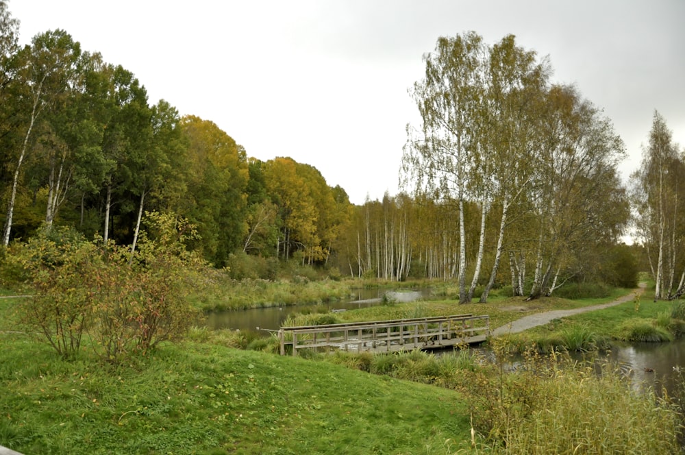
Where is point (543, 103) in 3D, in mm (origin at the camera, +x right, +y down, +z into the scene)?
(10791, -6636, 25859)

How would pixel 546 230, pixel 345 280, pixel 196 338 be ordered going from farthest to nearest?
1. pixel 345 280
2. pixel 546 230
3. pixel 196 338

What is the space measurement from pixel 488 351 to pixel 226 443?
39.3 feet

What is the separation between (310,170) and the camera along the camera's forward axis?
64.9 metres

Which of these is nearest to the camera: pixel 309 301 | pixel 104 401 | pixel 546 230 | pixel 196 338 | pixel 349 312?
pixel 104 401

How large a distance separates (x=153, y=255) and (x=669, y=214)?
108 feet

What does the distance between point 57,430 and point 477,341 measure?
1548 cm

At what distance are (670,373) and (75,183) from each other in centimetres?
2857

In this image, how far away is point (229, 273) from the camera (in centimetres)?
3631

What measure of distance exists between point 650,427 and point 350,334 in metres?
12.3

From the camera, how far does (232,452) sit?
20.7 feet

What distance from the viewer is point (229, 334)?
54.1 ft

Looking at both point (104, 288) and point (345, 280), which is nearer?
point (104, 288)

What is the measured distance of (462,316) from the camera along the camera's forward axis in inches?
720

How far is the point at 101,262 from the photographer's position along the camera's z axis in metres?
8.48

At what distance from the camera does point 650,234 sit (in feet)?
106

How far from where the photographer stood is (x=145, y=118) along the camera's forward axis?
3238cm

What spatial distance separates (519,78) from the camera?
25391 mm

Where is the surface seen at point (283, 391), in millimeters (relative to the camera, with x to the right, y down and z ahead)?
(-1067, 2990, 8781)

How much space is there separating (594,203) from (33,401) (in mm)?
29168

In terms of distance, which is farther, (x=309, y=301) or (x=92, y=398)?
(x=309, y=301)

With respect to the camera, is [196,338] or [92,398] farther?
[196,338]

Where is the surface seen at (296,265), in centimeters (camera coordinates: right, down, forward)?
(-475, 396, 5022)
